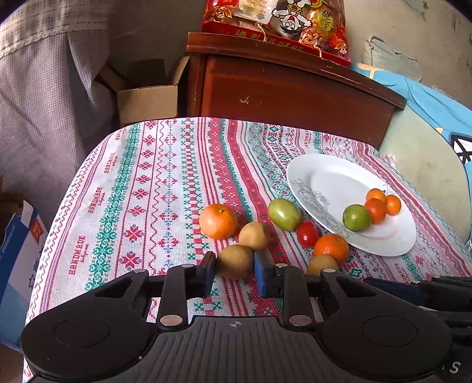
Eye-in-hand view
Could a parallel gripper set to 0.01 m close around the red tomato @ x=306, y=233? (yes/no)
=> no
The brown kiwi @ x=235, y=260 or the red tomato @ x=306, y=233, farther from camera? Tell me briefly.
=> That's the red tomato.
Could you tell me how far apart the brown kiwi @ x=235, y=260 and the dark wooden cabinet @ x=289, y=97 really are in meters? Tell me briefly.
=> ~0.291 m
